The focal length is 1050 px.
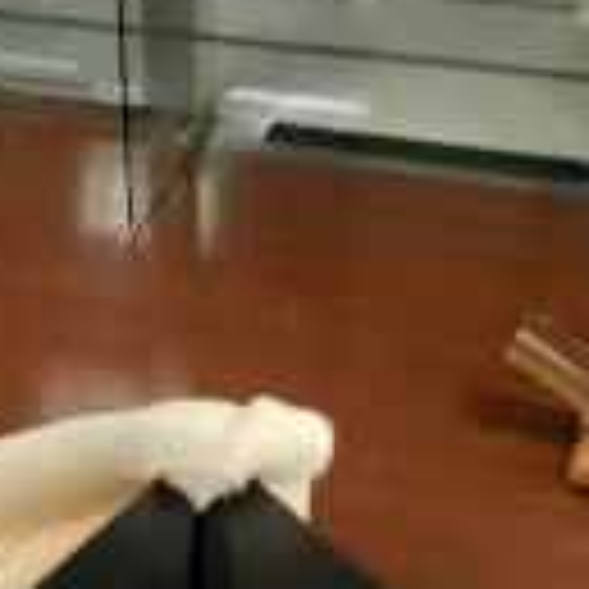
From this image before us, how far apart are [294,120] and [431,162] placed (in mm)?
375

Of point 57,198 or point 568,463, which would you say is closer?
point 568,463

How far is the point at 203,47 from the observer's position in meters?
2.67

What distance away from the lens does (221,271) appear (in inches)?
85.39

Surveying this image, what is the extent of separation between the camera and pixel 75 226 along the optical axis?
2.28 metres

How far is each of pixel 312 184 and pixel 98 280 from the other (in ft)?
2.07

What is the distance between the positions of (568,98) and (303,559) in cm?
254.8

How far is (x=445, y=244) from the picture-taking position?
2313 mm

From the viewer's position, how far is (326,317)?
205.4 centimetres

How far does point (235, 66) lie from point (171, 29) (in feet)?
0.61

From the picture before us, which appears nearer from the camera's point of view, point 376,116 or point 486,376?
point 486,376

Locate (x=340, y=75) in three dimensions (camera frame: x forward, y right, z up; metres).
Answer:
(2.642, 0.113, 0.550)

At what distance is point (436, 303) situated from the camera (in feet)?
6.96

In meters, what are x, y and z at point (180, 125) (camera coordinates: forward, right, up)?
(2.753, -0.302, 0.448)

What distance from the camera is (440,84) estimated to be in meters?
2.60

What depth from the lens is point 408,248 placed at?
2.29m

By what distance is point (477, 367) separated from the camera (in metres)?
1.96

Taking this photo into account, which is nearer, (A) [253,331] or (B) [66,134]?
(A) [253,331]

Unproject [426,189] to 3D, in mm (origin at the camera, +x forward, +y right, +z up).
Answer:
(2512, 311, 249)

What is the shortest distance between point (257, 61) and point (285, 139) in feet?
0.69

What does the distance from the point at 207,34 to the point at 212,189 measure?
1.507 feet
